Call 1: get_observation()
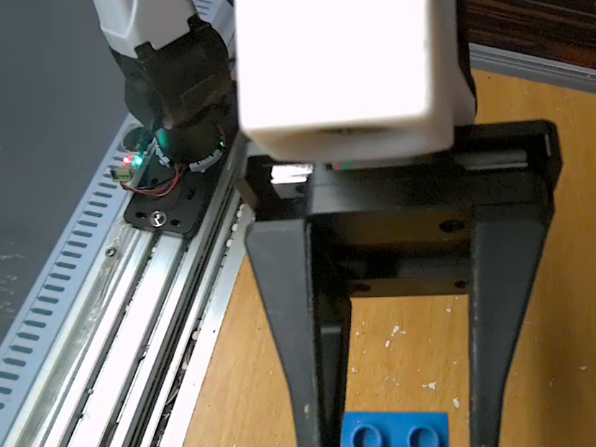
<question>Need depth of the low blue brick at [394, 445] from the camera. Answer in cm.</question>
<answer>9.6</answer>
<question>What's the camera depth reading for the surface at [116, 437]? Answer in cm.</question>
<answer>41.6</answer>
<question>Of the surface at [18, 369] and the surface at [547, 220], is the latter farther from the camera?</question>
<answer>No.</answer>
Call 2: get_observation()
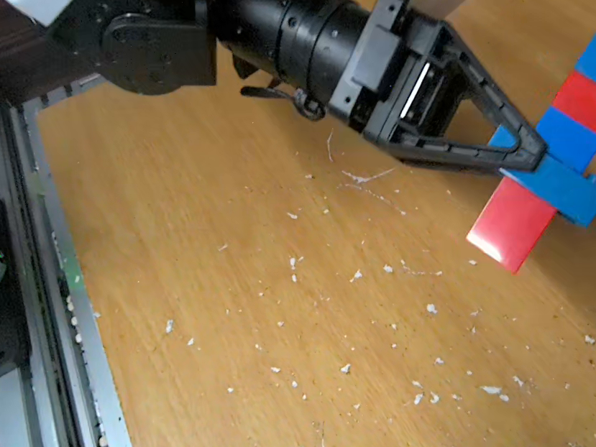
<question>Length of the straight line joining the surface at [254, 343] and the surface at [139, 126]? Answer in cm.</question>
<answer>29.9</answer>
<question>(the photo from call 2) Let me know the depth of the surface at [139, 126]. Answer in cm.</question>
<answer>57.4</answer>
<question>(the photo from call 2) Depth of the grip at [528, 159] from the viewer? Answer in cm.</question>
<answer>22.8</answer>
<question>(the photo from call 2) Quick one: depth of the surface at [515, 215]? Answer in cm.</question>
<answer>23.8</answer>
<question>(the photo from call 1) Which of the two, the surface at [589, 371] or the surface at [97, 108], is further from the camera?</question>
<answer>surface at [97, 108]</answer>
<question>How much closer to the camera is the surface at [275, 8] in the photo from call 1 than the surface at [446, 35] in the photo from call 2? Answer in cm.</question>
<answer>16.5</answer>
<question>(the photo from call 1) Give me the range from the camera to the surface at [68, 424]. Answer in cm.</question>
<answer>42.6</answer>
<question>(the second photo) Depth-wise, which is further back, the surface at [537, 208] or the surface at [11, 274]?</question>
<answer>surface at [11, 274]</answer>
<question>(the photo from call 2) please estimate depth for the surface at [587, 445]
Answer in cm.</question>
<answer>27.9</answer>
